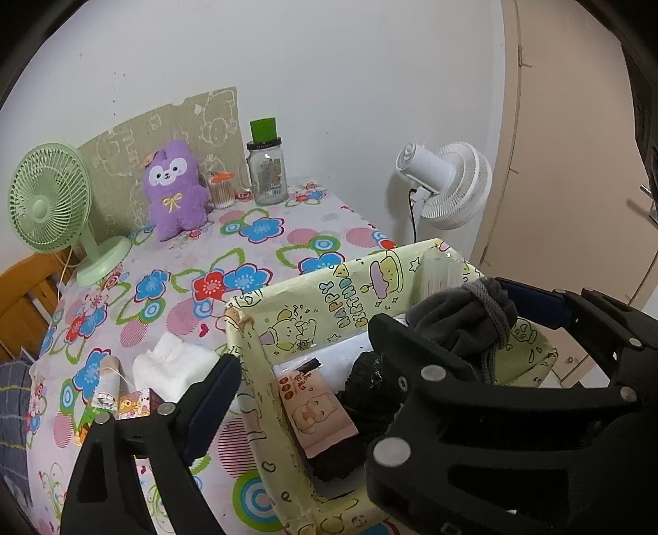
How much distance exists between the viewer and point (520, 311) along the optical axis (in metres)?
0.115

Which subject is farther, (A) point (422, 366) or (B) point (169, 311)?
(B) point (169, 311)

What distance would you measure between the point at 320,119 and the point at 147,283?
0.559 metres

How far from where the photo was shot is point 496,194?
0.938 meters

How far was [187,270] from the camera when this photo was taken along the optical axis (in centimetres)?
36.0

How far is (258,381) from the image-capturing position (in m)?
0.147

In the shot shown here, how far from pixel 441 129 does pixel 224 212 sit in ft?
2.543

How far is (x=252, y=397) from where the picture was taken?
120mm

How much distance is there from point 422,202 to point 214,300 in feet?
2.064

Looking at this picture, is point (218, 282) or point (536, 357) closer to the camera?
point (536, 357)

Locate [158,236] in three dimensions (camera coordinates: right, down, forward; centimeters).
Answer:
(-36.2, -10.6, 43.3)

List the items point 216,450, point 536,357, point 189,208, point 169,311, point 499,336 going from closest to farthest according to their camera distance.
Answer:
point 499,336
point 536,357
point 216,450
point 169,311
point 189,208

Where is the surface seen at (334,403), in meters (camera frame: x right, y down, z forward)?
(0.002, 0.086, 0.174)

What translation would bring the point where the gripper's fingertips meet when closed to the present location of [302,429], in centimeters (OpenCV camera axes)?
(-2.1, 6.9, 3.4)

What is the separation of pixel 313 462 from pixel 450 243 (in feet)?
3.946

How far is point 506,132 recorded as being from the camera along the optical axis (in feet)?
2.421

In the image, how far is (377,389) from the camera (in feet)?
0.547

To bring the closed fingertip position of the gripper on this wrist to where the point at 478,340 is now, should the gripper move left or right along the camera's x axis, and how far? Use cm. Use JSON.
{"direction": "right", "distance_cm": 7.0}

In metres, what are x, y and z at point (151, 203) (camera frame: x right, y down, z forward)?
(-0.375, -0.174, 0.408)

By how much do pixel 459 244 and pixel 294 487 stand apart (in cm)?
129.9

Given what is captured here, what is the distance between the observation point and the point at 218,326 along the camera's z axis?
27.7 centimetres

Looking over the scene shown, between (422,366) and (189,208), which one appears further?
(189,208)

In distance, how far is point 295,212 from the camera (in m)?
0.480

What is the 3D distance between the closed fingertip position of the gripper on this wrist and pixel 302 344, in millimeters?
91

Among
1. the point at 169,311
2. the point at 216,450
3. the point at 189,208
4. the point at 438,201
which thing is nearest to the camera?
the point at 216,450

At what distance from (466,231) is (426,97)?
710mm

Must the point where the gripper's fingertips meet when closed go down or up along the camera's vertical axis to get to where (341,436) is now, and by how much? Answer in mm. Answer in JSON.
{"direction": "down", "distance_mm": 69}
